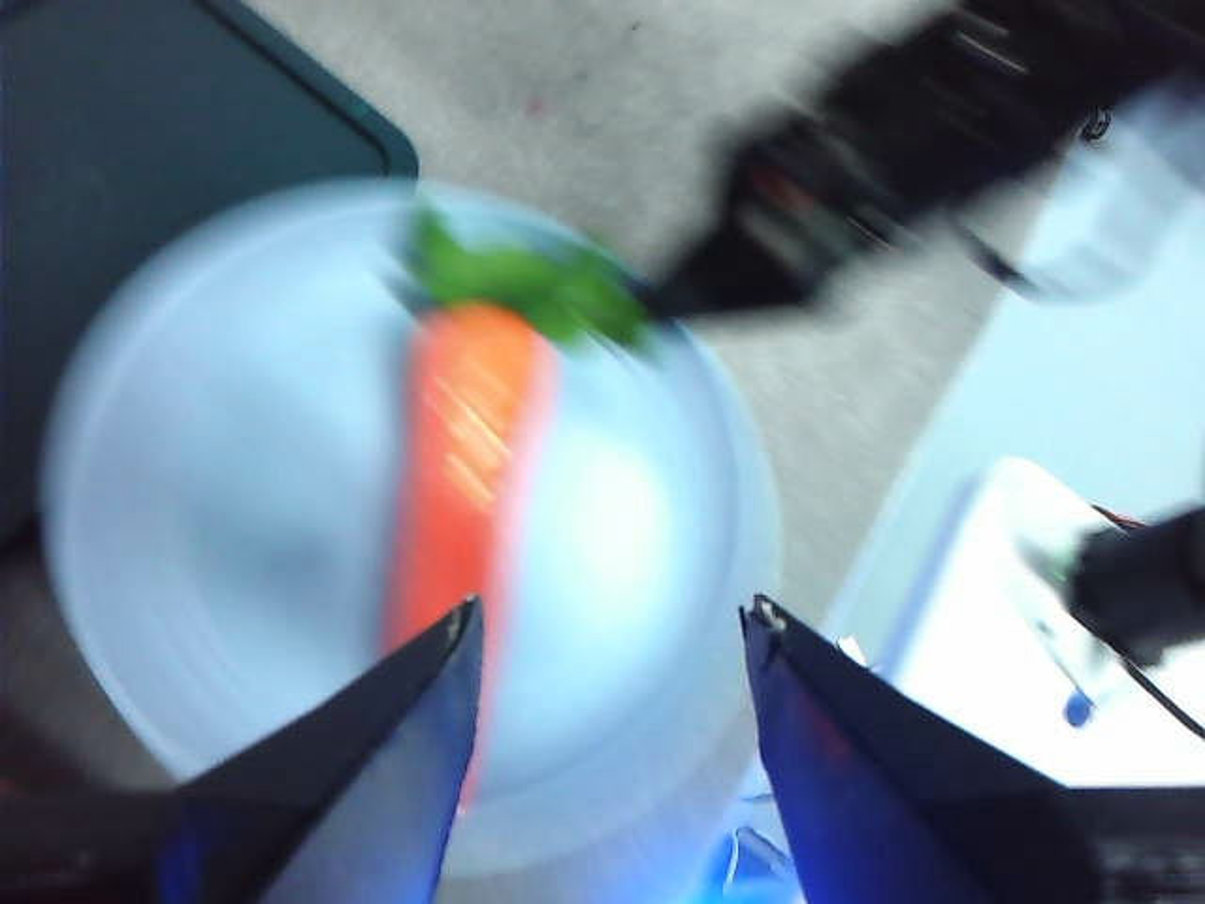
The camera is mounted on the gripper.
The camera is 29.6 cm above the table.
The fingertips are 18.1 cm off the table.
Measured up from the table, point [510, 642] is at 1.5 cm.
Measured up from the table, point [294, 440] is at 1.6 cm.
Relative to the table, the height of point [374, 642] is 1.8 cm.
